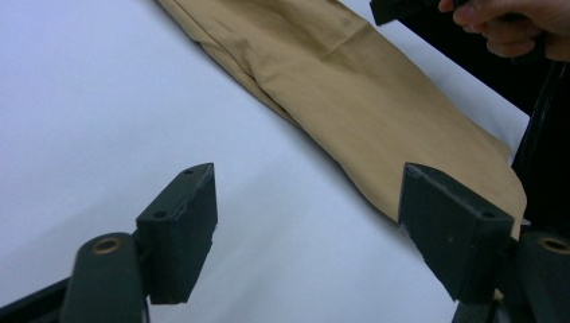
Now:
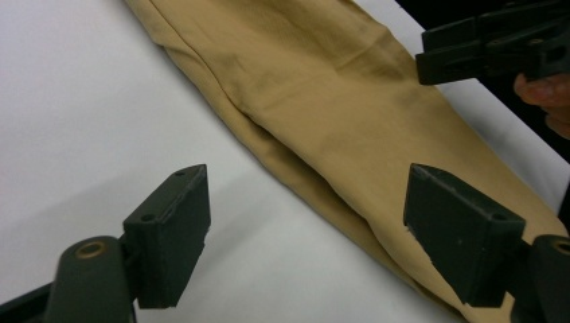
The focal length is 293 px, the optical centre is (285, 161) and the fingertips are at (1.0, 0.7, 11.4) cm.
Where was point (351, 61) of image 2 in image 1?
[337, 48]
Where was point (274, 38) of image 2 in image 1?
[274, 32]
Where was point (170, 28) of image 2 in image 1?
[197, 27]
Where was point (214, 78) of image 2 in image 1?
[234, 60]
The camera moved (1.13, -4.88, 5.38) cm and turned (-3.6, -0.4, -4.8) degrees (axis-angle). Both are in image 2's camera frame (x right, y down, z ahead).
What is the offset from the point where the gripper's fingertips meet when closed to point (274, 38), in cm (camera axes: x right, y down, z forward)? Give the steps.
Same point in image 1: (274, 32)
Lens distortion: small
Without the rotation = (274, 32) rotated by (3.6, 0.4, 4.8) degrees = (288, 9)
Parallax in y = 9 - 38 = -29 px
Pixels from centre = 9 - 161 = -152 px
Depth = (focal length * move down - pixels from centre * move ahead) / parallax = (293 * (-4.88) - (-152) * 5.38) / (-29) = (-1429.84 - (-817.76)) / (-29) = -612.08 / (-29) = 21.1 cm
Right of the camera = (x - centre x) * depth / focal length = (274 - 285) * 21.1 / 293 = -0.8 cm
Down from the camera = (y - centre y) * depth / focal length = (38 - 161) * 21.1 / 293 = -8.9 cm
From the fingertips = (right, down, depth) - fingertips = (-0.8, -8.9, 21.1) - (1.0, 0.7, 11.4) = (-1.8, -9.6, 9.7) cm
Between the fingers? no
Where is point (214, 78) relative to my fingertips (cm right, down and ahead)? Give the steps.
Same point in image 1: (234, 60)
Lens distortion: small
Without the rotation = (234, 60) rotated by (3.6, 0.4, 4.8) degrees = (244, 35)
Parallax in y = 35 - 78 = -43 px
Pixels from centre = 35 - 161 = -126 px
Depth = (focal length * move down - pixels from centre * move ahead) / parallax = (293 * (-4.88) - (-126) * 5.38) / (-43) = (-1429.84 - (-677.88)) / (-43) = -751.96 / (-43) = 17.5 cm
Right of the camera = (x - centre x) * depth / focal length = (214 - 285) * 17.5 / 293 = -4.2 cm
Down from the camera = (y - centre y) * depth / focal length = (78 - 161) * 17.5 / 293 = -5.0 cm
From the fingertips = (right, down, depth) - fingertips = (-4.2, -5.0, 17.5) - (1.0, 0.7, 11.4) = (-5.2, -5.7, 6.1) cm
Between the fingers? no
